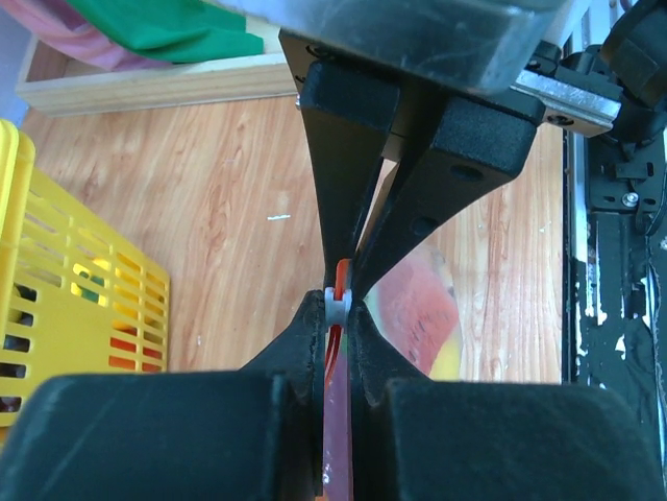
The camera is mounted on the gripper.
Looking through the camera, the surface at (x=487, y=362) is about 374 mm away.
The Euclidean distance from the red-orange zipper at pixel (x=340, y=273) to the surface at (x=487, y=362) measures 280 mm.
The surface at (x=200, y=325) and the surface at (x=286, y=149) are 222 mm apart.
